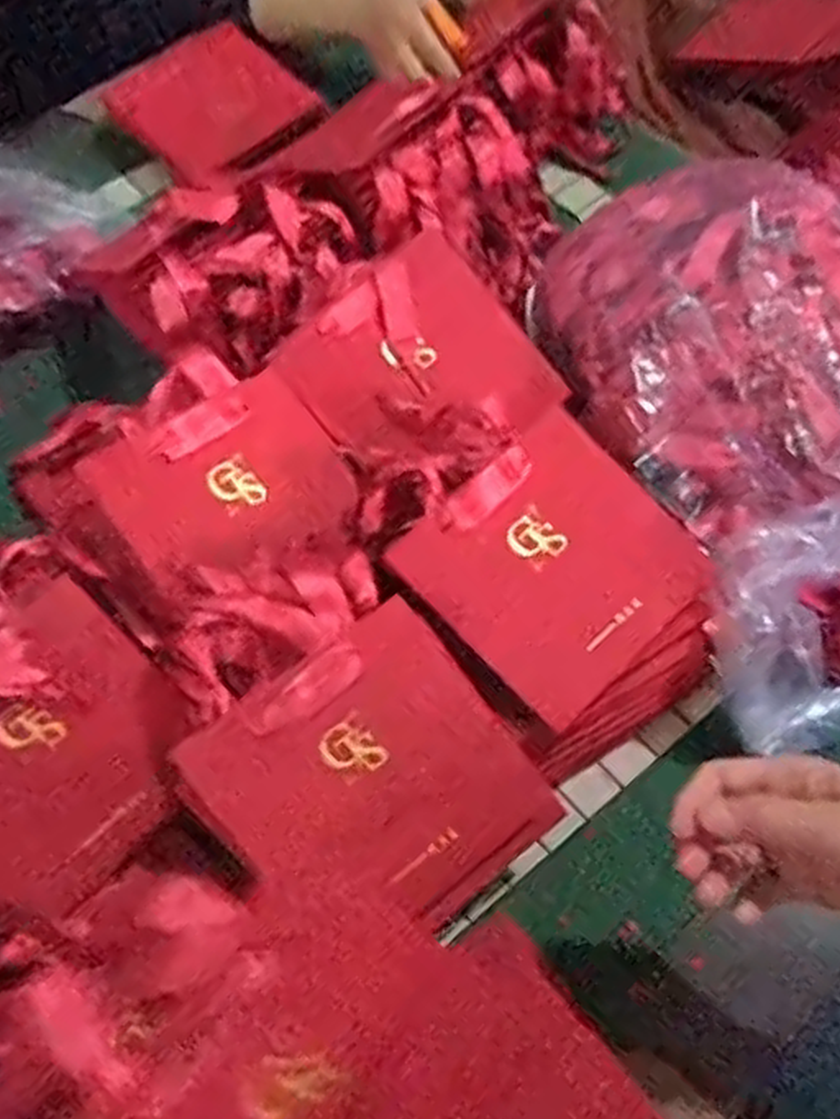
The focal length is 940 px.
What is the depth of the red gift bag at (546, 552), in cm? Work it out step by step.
Edge pixels: (523, 435), (703, 618)
True size: about 15.0 cm
Size in pixels = sqrt((703 - 523)^2 + (618 - 435)^2) = 257 px
Depth = focal length * true size / size in pixels = 940 * 15.0 / 257 = 54.9 cm
